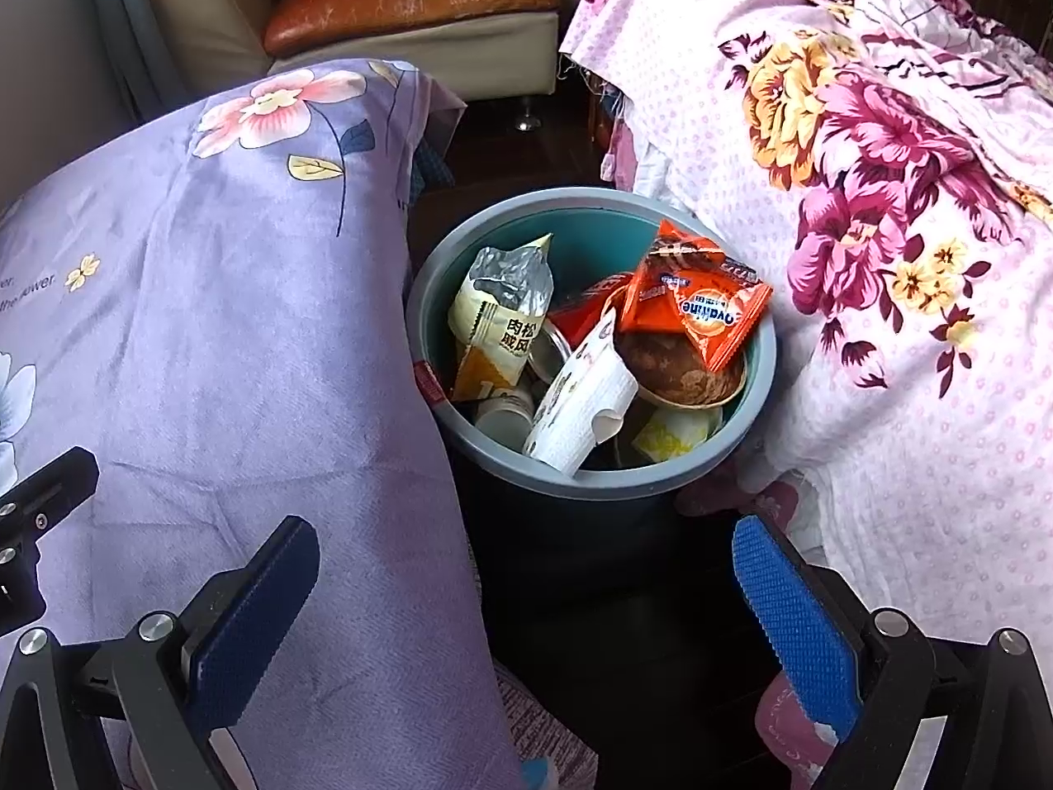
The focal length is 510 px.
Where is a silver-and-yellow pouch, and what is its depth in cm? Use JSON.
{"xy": [498, 316], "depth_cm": 30.8}
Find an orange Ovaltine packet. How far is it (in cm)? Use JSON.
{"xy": [696, 307], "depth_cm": 31.3}
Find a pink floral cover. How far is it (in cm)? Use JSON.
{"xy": [948, 258], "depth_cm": 20.1}
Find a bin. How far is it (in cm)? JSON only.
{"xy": [452, 241], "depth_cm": 34.2}
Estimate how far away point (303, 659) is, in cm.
15.7
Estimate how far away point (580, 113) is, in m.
1.237
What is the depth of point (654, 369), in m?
0.336
